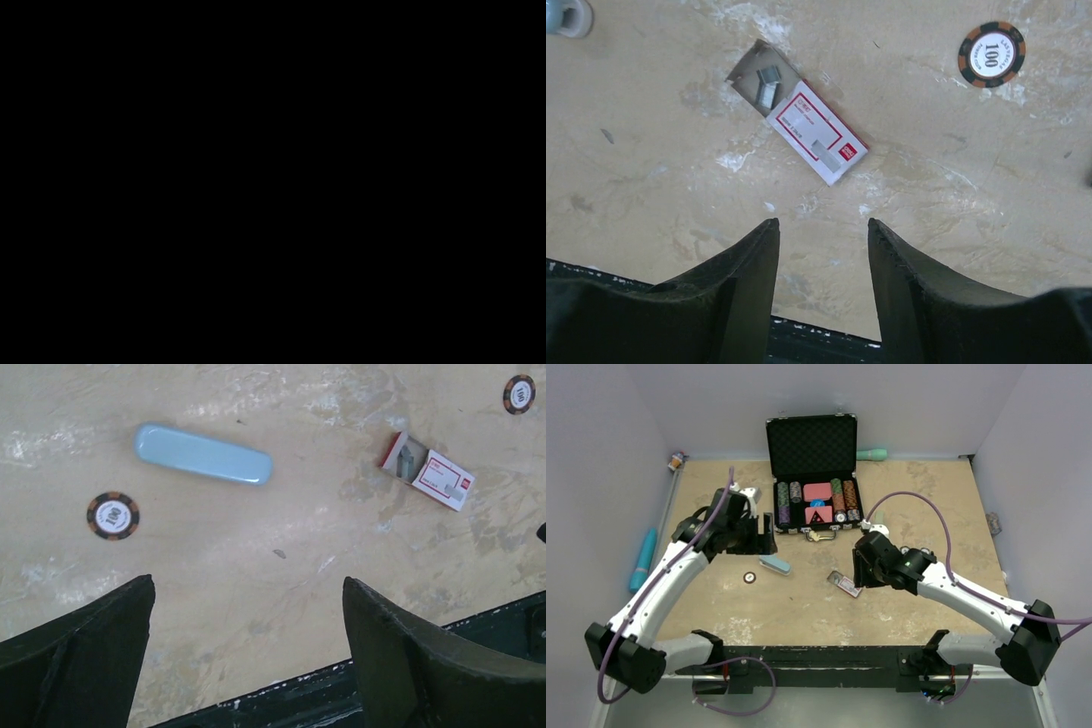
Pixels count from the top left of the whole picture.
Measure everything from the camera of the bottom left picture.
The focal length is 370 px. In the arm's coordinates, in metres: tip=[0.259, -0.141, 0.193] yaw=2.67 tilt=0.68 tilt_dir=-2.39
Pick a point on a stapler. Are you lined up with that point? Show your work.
Stapler: at (202, 453)
Going straight down, the gripper lands at: (199, 508)
Gap right in the picture ≈ 0.000 m
Gap up in the picture ≈ 0.047 m
Picture right, in the arm's axes = (cos(yaw), sin(yaw)) = (cos(2.67), sin(2.67)) = (-0.891, 0.454)
Picture up, in the arm's axes = (-sin(yaw), cos(yaw)) = (-0.454, -0.891)
Move = gap right × picture right + gap up × picture up = 0.000 × (-0.891, 0.454) + 0.047 × (-0.454, -0.891) = (-0.021, -0.042) m
Target = tip + move = (0.259, -0.141) + (-0.021, -0.042) = (0.238, -0.183) m
Length of the move = √((-0.021)² + (-0.042)²) = 0.047 m
Lined up (within 0.02 m)? 0.047 ≥ 0.02, so no
